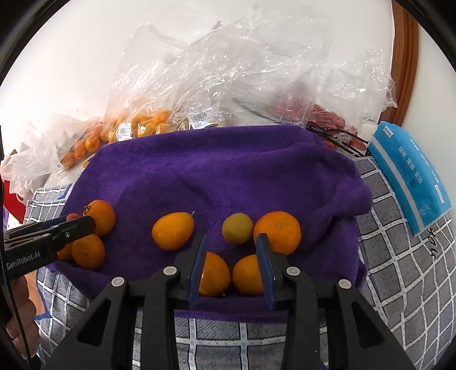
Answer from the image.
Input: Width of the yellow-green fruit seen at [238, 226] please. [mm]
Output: 27 mm
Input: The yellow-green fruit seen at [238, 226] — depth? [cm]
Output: 14.3 cm
